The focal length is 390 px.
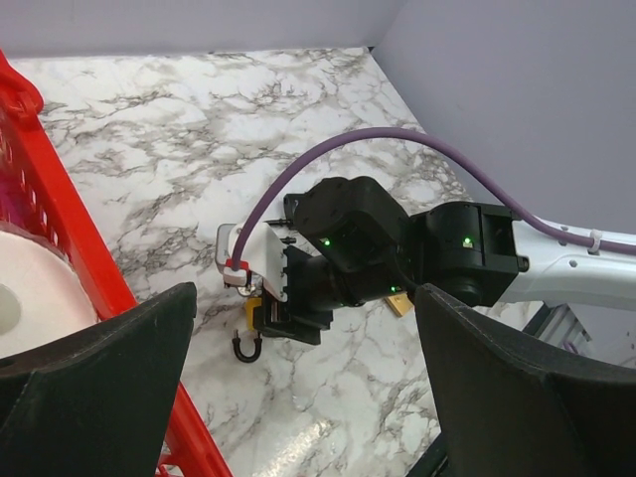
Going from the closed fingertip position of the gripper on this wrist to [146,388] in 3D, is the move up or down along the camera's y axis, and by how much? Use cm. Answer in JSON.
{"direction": "down", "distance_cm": 2.2}

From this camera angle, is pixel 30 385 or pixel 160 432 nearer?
pixel 30 385

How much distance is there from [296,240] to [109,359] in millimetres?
488

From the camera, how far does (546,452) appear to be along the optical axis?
6.5 centimetres

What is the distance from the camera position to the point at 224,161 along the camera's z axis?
0.58 metres

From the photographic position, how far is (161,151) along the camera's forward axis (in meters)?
0.53

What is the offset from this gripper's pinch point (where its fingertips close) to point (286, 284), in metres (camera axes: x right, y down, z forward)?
(-0.026, 0.021, 0.227)

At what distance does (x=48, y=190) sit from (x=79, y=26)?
417 millimetres

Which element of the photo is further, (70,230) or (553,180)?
(553,180)

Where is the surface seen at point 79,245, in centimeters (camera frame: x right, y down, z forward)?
(-13.2, 0.1, 21.2)

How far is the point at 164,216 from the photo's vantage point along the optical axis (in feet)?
1.62

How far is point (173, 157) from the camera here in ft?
1.76

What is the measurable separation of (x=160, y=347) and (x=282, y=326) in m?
0.27

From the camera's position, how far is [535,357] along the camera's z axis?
0.08m

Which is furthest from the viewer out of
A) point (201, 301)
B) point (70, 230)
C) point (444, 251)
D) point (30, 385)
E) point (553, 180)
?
point (553, 180)

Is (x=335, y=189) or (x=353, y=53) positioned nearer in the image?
(x=335, y=189)

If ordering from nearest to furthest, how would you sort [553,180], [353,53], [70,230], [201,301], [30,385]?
[30,385] < [70,230] < [201,301] < [553,180] < [353,53]

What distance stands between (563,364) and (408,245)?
0.25m

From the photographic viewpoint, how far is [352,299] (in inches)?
14.31

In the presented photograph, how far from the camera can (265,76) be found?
2.306 feet

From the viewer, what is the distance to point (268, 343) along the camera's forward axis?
489 mm

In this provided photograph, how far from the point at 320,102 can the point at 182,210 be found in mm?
372

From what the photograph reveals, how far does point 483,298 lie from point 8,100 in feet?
1.14

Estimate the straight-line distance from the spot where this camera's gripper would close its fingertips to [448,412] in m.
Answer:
0.07

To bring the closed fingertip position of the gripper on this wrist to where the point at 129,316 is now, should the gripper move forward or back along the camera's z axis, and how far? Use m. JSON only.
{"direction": "back", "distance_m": 0.041}

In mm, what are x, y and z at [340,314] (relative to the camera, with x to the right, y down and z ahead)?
(28, 102, 559)

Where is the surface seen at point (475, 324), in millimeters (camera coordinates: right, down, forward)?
(40, 21, 100)
